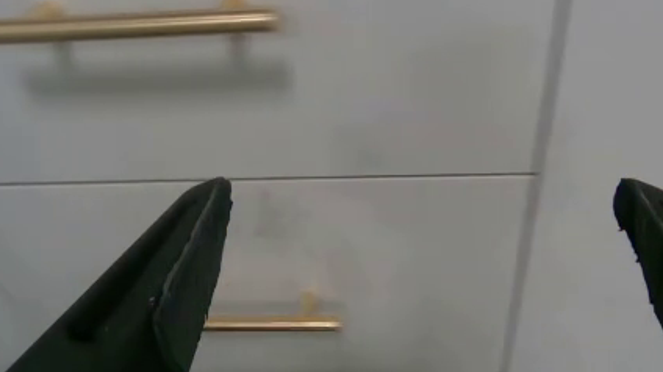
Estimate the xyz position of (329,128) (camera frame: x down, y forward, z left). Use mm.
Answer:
(-33, 297, 0)

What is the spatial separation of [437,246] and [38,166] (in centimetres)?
26.0

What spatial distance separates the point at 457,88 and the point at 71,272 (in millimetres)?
316

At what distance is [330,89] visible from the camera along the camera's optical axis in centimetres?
28.0

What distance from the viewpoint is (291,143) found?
1.005 ft

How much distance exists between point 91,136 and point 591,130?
0.29 meters

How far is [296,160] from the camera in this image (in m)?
0.32

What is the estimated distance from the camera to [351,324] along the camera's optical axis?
0.43 meters

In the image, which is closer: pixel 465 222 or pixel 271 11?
pixel 271 11

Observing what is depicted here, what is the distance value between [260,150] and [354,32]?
9.4 centimetres

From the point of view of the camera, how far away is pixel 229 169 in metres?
0.32

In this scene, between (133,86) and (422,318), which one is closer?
(133,86)

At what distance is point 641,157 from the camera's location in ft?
0.96

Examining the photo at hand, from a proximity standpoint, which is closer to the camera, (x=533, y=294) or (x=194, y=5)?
(x=194, y=5)

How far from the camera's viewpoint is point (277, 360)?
1.584ft

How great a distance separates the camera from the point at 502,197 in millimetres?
324

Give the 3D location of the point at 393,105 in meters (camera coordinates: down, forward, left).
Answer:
(-0.045, 0.284, -0.035)

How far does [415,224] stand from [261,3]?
173 mm

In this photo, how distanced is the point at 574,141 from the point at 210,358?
375mm

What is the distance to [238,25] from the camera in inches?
9.75

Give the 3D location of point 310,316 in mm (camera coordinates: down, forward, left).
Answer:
(107, 419, 16)
